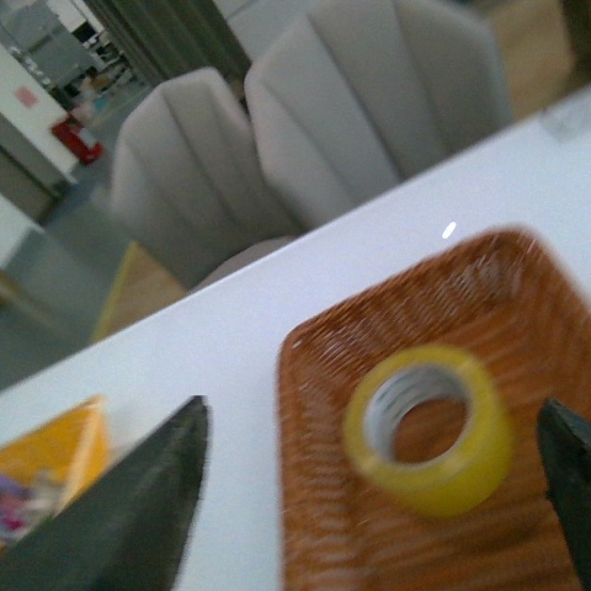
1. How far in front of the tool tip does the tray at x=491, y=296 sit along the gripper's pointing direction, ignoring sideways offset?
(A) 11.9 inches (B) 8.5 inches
(A) 11.9 inches
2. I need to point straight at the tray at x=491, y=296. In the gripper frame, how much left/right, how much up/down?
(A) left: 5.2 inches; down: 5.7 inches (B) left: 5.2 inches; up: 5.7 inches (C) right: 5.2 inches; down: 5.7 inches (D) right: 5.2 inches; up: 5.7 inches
(C) right: 5.2 inches; down: 5.7 inches
